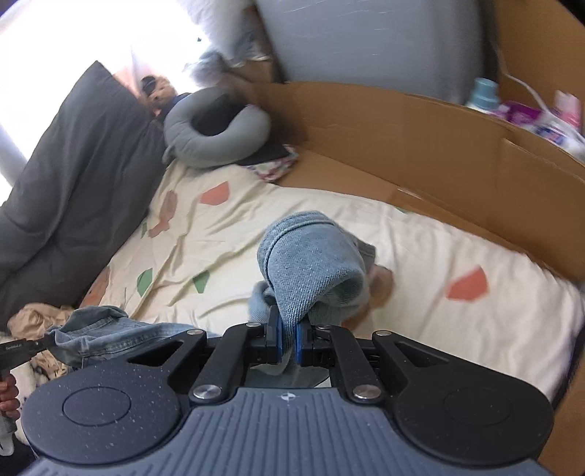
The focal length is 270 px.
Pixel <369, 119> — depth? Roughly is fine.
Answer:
About 49 cm.
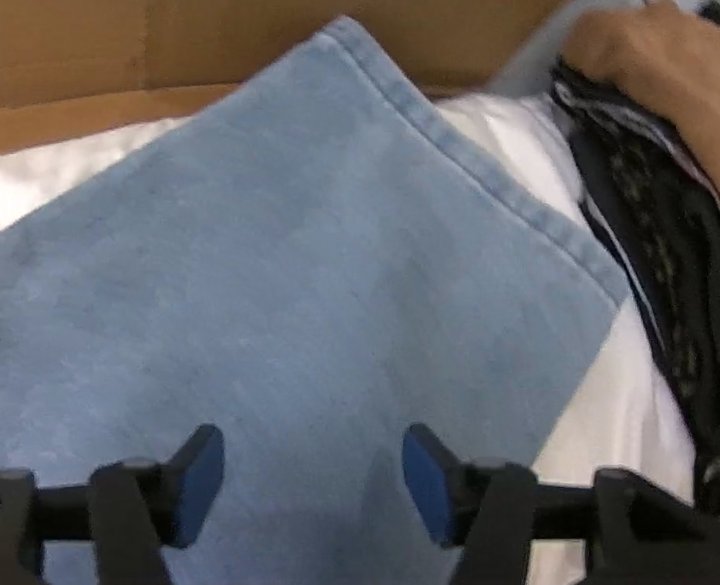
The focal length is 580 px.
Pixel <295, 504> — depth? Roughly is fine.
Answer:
About 18 cm.
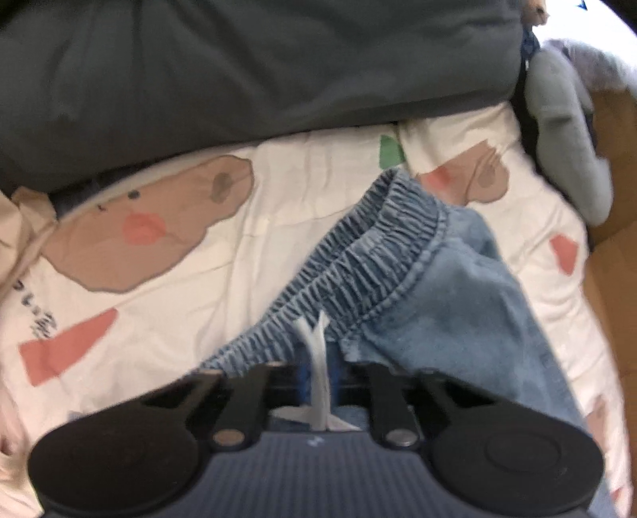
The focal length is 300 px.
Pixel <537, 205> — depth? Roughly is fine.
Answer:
About 28 cm.
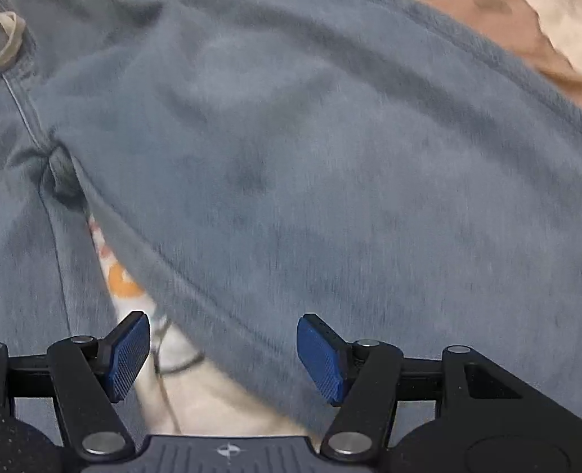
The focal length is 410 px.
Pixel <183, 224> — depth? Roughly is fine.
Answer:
About 22 cm.
